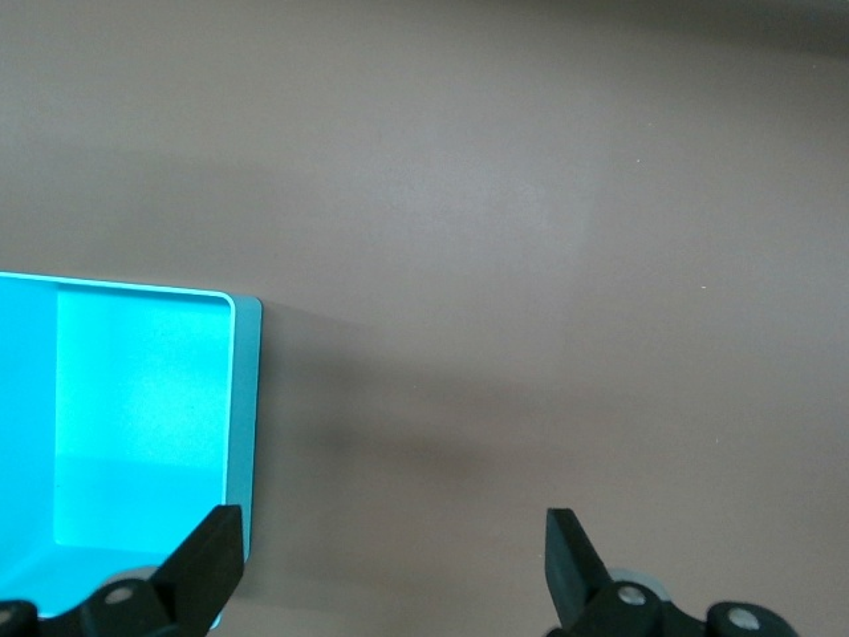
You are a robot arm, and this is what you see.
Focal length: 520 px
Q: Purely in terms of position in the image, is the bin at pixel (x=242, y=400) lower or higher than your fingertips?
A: higher
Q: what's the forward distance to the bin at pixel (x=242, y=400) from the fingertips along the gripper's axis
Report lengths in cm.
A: approximately 33.9 cm
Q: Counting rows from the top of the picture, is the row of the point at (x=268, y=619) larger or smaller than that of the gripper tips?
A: larger
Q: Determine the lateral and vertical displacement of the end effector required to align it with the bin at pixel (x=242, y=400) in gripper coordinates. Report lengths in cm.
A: left 17.4 cm; down 4.2 cm
